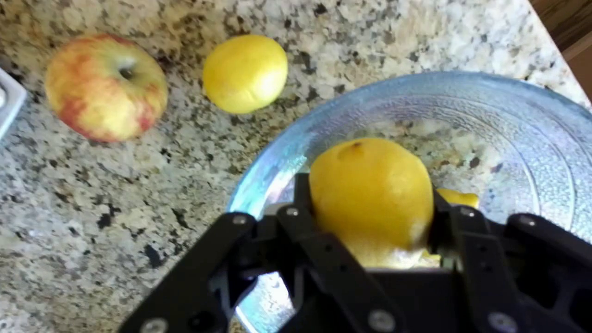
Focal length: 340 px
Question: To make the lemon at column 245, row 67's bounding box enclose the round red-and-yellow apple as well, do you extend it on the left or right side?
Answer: Left.

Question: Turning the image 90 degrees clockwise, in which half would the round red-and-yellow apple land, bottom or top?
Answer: Top.

